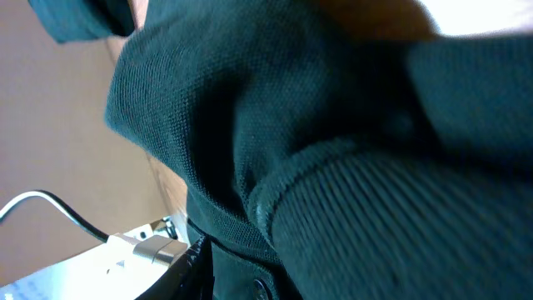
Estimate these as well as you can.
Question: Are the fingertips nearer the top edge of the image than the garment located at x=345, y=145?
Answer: No.

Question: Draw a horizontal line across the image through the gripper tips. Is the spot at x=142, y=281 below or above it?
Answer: The spot at x=142, y=281 appears below the gripper tips in the image.

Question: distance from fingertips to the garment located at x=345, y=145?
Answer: 5 centimetres, roughly.

